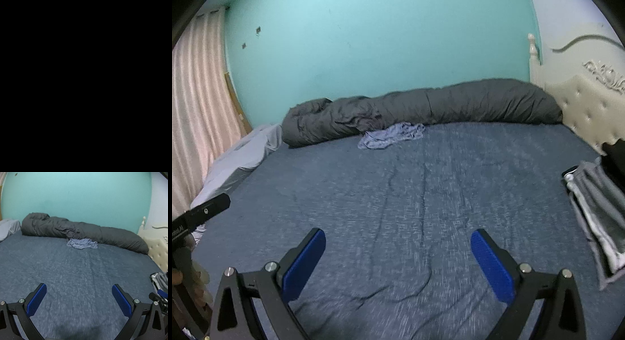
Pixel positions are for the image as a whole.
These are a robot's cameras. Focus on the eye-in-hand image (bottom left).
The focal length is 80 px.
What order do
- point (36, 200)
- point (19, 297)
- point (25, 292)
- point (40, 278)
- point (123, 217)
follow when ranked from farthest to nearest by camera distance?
point (123, 217) → point (36, 200) → point (40, 278) → point (25, 292) → point (19, 297)

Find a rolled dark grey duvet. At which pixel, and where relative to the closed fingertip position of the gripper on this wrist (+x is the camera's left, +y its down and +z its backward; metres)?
(79, 230), offset (0.043, -0.308, -0.681)

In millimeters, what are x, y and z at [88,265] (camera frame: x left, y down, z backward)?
(-33, 65, -559)

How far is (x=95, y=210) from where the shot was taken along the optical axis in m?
1.011

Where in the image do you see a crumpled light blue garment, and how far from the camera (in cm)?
(82, 243), 78.3 cm

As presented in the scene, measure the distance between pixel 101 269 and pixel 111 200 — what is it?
1.018m

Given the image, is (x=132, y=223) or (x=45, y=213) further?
(x=132, y=223)

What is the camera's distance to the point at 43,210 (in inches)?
36.90

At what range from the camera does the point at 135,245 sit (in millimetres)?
893

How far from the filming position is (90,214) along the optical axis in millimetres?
1046

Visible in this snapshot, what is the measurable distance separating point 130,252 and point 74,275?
783mm

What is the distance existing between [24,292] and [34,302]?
33.1 cm

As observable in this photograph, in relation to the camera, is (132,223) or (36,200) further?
(132,223)

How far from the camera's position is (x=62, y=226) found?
0.751m

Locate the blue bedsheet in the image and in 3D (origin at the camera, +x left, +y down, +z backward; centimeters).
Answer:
(66, 269), at (10.8, 7.9, -47.9)

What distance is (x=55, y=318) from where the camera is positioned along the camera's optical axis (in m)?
0.236

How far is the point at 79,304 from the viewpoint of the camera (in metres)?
0.318

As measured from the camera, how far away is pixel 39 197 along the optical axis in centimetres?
81.5

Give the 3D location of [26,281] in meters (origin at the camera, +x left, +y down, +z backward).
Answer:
(0.299, 0.128, -0.329)

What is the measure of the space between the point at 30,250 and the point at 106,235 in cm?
76.8
